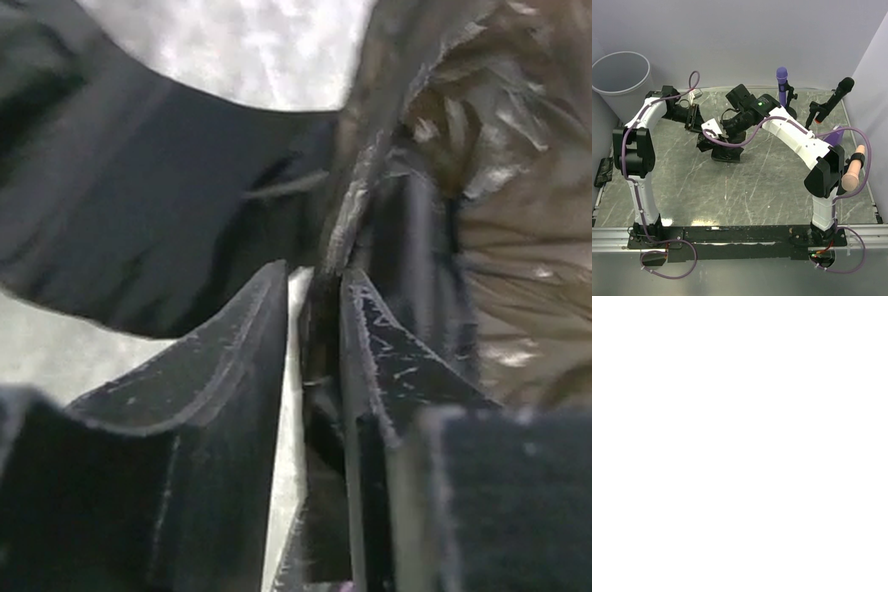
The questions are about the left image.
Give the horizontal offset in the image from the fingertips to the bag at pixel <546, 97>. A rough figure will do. 7 cm to the right
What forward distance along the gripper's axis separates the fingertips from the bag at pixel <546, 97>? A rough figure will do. roughly 7 cm
